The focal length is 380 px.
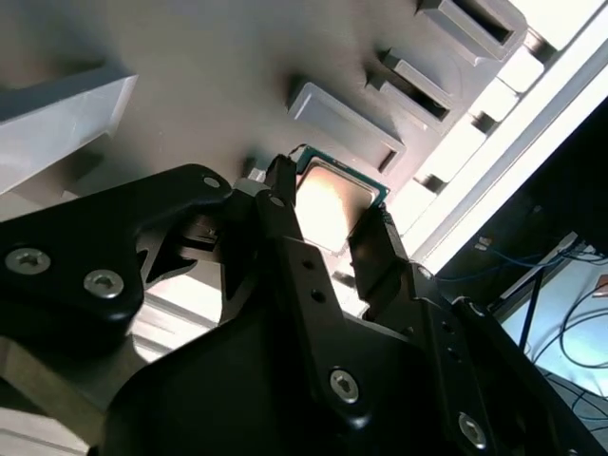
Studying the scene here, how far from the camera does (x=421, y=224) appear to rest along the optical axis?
0.729 feet

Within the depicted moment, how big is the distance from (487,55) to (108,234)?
15.7 centimetres

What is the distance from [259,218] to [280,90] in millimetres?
98

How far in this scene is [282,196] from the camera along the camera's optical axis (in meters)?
0.118

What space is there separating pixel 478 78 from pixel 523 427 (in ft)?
0.494

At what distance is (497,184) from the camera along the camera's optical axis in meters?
0.210

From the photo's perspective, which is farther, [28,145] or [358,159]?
[358,159]

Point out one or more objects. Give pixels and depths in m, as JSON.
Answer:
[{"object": "cpu", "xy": [334, 197], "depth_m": 0.149}]

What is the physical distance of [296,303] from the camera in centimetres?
7.5

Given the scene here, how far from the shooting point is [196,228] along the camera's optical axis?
0.345 ft

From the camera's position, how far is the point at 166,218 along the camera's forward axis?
90 mm

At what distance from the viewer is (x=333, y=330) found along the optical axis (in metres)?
0.074

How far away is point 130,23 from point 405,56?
0.123 m

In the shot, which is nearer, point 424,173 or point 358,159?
point 358,159

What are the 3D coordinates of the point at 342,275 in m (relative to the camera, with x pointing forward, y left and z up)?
(0.241, -0.025, -0.031)

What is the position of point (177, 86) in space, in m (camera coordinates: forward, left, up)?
(0.175, 0.059, 0.065)

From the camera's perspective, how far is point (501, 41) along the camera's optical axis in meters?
0.147

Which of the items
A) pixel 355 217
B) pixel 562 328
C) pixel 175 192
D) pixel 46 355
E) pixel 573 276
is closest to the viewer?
pixel 46 355
